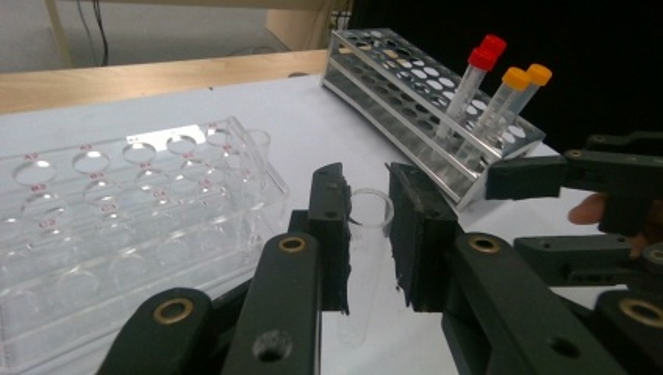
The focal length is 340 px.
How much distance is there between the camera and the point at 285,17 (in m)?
2.047

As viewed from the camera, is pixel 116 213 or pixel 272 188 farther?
pixel 272 188

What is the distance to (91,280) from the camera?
175 mm

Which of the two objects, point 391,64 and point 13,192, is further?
point 391,64

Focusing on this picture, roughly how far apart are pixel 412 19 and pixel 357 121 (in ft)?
3.529

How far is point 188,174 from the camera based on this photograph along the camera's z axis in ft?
0.638

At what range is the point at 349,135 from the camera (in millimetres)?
389

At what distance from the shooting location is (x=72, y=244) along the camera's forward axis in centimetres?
15.0

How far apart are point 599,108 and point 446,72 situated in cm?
70.0

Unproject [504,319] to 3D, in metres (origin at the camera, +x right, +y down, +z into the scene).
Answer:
(0.027, 0.020, 0.052)

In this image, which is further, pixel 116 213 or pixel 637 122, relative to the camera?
pixel 637 122

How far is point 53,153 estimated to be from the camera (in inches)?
7.08

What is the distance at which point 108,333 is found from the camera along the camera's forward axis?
0.624 ft

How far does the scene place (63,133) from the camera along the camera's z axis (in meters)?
0.282

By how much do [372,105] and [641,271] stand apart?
31.3cm

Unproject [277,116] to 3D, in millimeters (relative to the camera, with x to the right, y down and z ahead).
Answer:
(-60, -79, 377)

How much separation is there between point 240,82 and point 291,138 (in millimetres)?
148

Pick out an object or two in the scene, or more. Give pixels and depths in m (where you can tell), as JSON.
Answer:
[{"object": "clear plastic rack", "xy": [116, 211]}, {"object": "metal tube rack", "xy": [407, 86], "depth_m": 0.347}]
